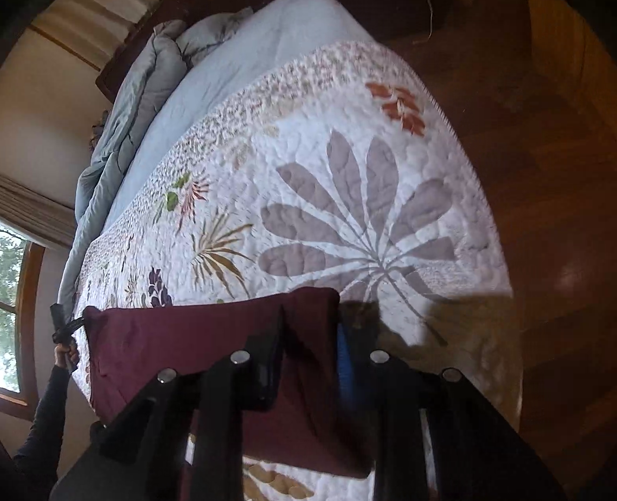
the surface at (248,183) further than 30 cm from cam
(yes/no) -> no
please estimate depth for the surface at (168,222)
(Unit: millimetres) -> 320 mm
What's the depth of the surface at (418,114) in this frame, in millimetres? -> 176 mm
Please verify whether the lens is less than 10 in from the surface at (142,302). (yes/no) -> no
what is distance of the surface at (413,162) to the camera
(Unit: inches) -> 6.1 in
